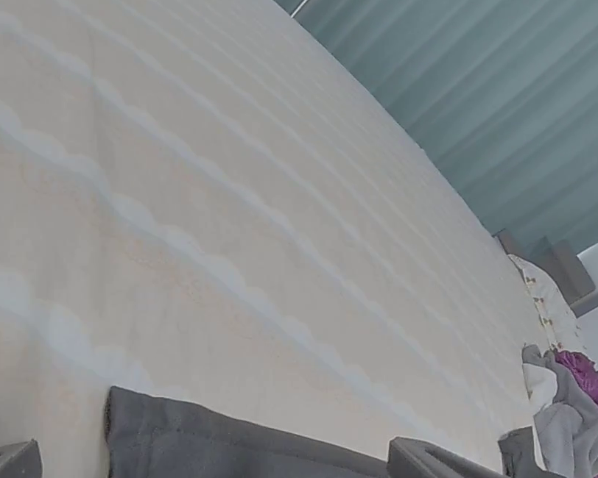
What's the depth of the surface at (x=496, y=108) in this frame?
Roughly 1.440 meters from the viewpoint.

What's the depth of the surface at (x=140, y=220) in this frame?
Roughly 0.176 meters from the viewpoint.

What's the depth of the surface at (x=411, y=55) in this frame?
Roughly 1.347 meters from the viewpoint.

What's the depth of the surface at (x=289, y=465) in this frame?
Roughly 0.151 meters from the viewpoint.

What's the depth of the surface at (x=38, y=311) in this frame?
Roughly 0.113 meters from the viewpoint.

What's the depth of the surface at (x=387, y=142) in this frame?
Roughly 0.816 meters from the viewpoint.

